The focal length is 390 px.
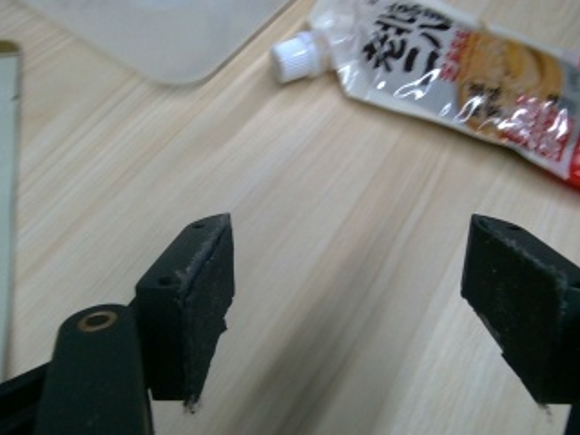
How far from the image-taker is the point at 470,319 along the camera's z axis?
0.485 feet

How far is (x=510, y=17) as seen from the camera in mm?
227

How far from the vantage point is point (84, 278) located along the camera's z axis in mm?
148

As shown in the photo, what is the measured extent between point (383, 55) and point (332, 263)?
0.10 meters

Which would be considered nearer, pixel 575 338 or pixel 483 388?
pixel 575 338

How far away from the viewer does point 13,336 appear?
13.9cm

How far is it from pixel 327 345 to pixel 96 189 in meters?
0.11

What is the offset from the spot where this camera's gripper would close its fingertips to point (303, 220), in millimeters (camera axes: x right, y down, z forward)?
(-11, -6, 50)

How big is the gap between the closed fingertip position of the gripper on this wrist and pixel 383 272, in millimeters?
49

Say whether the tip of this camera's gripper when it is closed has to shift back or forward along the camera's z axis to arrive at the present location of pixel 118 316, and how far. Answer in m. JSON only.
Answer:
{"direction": "back", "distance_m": 0.046}

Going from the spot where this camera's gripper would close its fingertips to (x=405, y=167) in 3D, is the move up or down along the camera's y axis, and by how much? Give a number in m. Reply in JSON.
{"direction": "up", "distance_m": 0.030}

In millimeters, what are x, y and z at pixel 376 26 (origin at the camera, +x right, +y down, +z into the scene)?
(43, -94, 191)

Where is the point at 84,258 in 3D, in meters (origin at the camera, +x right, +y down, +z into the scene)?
(-0.077, 0.015, 0.152)

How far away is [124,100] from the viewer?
184 millimetres

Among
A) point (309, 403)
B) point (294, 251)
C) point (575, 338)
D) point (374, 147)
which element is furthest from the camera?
point (374, 147)

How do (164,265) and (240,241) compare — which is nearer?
(164,265)

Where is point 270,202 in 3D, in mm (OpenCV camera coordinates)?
(-8, -6, 165)

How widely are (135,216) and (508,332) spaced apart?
0.14 m

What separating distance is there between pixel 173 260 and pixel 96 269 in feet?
0.30

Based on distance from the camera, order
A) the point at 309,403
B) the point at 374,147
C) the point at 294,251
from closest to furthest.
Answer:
1. the point at 309,403
2. the point at 294,251
3. the point at 374,147

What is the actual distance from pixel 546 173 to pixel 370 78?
95 mm

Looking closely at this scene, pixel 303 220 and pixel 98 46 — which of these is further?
pixel 98 46

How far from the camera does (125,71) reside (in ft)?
0.63

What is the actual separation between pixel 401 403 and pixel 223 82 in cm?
15.8

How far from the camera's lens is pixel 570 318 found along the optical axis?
6.3cm

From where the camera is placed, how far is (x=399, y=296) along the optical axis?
0.15m

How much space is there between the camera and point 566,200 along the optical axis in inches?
6.81
